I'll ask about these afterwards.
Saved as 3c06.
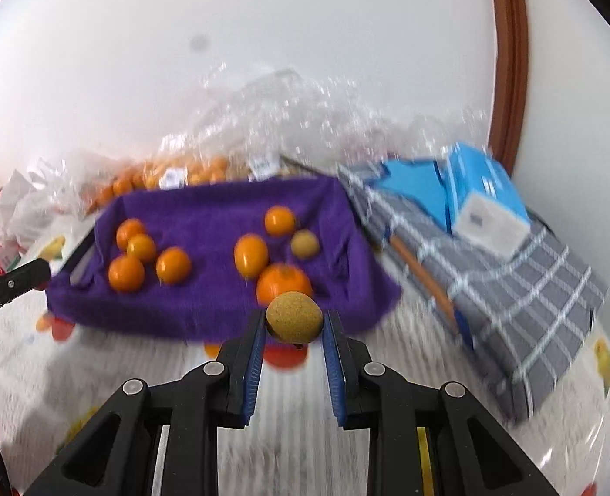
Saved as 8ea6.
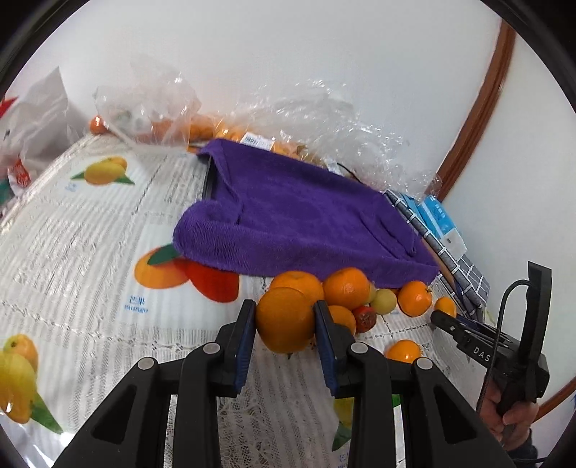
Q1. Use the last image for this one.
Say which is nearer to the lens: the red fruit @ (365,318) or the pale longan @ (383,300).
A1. The red fruit

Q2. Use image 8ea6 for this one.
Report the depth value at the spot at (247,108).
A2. 37.6 cm

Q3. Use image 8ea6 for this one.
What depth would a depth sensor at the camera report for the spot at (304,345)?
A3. 10.8 cm

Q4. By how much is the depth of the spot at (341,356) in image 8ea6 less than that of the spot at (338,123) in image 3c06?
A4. 34.9 cm

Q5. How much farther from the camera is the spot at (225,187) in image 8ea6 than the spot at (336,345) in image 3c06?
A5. 13.5 cm

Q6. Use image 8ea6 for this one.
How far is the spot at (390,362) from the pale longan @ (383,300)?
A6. 13.9 cm

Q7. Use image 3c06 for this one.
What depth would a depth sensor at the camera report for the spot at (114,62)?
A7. 33.3 cm

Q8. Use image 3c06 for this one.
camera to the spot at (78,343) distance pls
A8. 18.3 cm

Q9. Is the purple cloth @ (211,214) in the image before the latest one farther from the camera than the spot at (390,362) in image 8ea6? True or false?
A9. True

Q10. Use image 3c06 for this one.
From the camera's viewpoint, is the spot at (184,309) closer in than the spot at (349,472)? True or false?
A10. False

